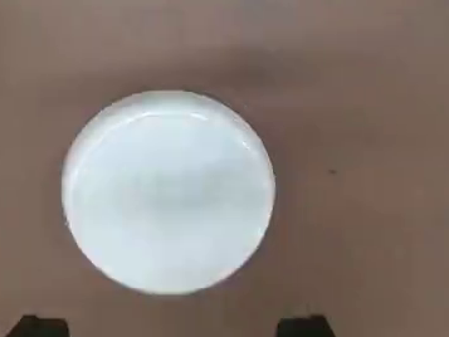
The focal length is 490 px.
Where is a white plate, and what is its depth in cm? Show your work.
Position in the image: (170, 180)
Opposite edges: (62, 192), (273, 192)
Apparent size = 273 - 62 = 211 px
True size ~ 16.8 cm
Distance from the camera = focal length * true size / apparent size = 490 * 16.8 / 211 = 39.0 cm
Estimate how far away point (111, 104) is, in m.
0.40
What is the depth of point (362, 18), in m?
0.39
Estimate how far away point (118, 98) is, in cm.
40.2
